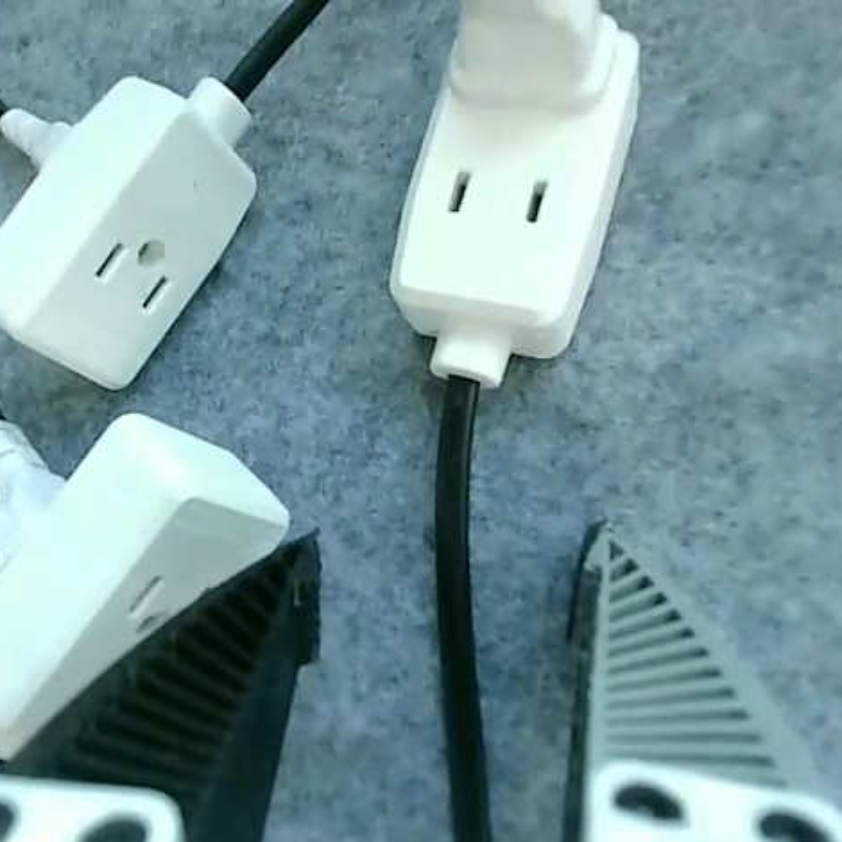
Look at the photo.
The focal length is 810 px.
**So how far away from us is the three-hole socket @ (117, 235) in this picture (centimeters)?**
15.3 centimeters

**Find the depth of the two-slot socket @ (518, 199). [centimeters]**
13.6 centimeters

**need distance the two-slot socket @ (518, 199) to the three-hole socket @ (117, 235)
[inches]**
2.9 inches

